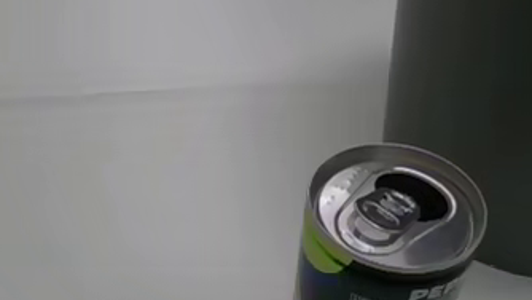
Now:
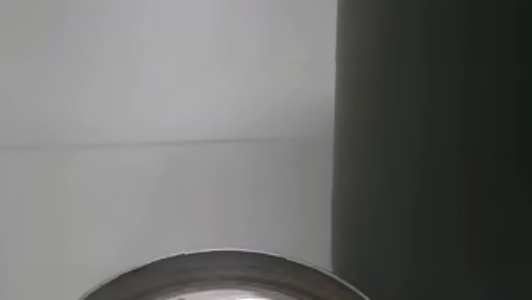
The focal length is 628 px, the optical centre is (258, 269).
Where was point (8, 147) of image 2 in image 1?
[128, 93]
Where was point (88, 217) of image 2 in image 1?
[202, 145]
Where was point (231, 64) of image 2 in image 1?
[286, 23]
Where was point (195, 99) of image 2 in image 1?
[262, 53]
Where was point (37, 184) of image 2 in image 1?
[158, 121]
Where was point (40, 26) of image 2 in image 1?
out of view
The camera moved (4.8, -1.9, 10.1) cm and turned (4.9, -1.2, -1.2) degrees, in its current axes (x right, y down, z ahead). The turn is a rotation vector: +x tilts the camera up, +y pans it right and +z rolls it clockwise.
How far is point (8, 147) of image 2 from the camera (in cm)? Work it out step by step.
Same point in image 1: (128, 93)
Lens distortion: small
With the camera's turn undone = (128, 93) rotated by (-4.9, 1.2, 1.2) degrees = (147, 148)
Disparity in x = 147 - 8 = 139 px
Pixels from centre = 147 - 258 = -111 px
Depth = (focal length · move right - pixels from centre · move ahead) / disparity = (628 · 4.8 - (-111) · 10.1) / 139 = (3014.4 - (-1121.1)) / 139 = 4135.5 / 139 = 29.8 cm
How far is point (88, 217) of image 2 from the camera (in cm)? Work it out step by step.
Same point in image 1: (202, 145)
Lens distortion: small
With the camera's turn undone = (202, 145) rotated by (-4.9, 1.2, 1.2) degrees = (218, 199)
Disparity in x = 218 - 88 = 130 px
Pixels from centre = 218 - 258 = -40 px
Depth = (focal length · move right - pixels from centre · move ahead) / disparity = (628 · 4.8 - (-40) · 10.1) / 130 = (3014.4 - (-404)) / 130 = 3418.4 / 130 = 26.3 cm
